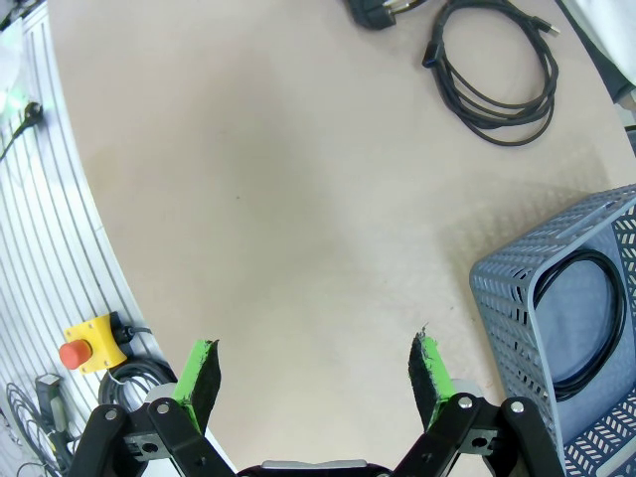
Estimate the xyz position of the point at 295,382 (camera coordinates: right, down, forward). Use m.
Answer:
(-0.021, 0.130, 0.331)

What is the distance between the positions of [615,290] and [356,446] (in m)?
0.346

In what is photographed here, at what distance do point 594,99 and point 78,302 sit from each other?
776 millimetres

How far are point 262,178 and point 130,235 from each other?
0.146 m

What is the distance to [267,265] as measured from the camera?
32.5 centimetres

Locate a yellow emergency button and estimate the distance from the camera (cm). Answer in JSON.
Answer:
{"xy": [83, 349], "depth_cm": 40.4}

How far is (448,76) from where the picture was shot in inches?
11.91

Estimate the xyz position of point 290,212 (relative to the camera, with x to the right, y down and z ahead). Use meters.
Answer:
(-0.024, -0.032, 0.322)

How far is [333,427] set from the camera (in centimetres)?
33.3

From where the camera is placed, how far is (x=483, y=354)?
1.071 feet

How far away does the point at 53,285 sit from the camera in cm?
47.5

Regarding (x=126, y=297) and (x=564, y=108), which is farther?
(x=126, y=297)

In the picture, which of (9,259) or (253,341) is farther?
(9,259)

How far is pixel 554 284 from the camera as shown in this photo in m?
0.319

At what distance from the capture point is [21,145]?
463 millimetres

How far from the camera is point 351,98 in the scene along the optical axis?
316 mm

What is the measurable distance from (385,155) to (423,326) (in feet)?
0.539

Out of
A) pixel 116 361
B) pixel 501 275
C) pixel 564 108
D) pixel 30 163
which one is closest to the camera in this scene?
pixel 501 275
